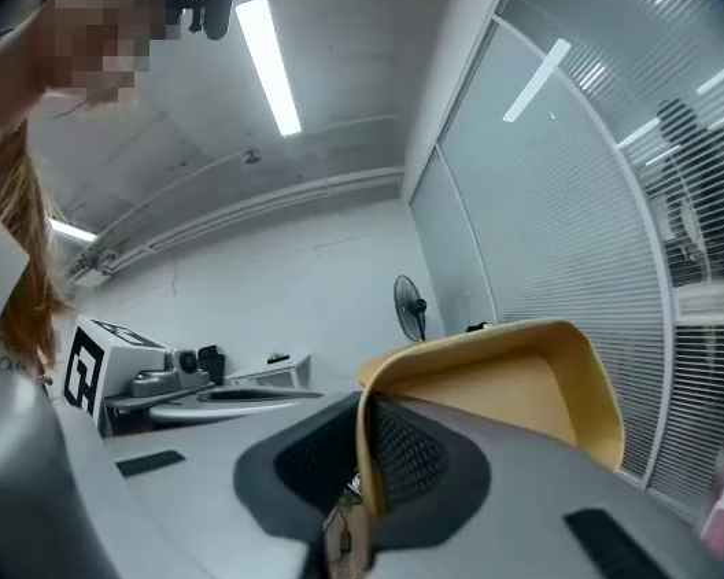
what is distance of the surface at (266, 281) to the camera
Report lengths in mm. about 2723 millimeters
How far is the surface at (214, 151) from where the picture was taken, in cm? about 218.6 centimeters
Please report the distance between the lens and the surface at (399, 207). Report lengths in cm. about 286.3 centimeters
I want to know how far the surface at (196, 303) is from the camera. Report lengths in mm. about 2661 millimeters
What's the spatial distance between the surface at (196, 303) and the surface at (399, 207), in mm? about 3333 millimeters
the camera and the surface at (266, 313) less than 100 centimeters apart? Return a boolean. false
